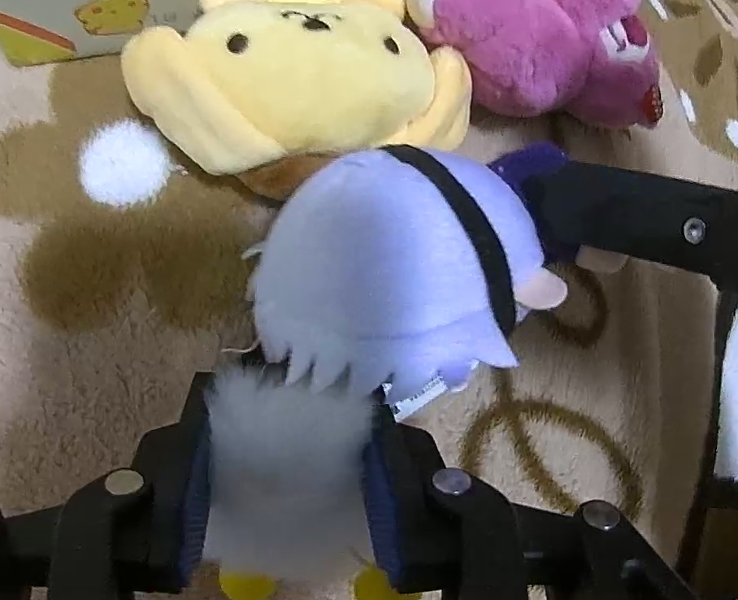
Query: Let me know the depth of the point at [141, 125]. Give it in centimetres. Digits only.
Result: 15.5
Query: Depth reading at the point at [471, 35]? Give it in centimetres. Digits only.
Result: 14.7
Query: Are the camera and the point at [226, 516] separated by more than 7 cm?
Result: Yes.
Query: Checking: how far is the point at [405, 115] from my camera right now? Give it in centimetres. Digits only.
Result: 14.8
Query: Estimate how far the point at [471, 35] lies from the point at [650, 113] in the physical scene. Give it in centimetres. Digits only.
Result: 8.4
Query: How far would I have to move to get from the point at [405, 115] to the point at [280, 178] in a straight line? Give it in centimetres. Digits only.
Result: 4.4
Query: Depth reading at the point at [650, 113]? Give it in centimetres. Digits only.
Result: 16.9
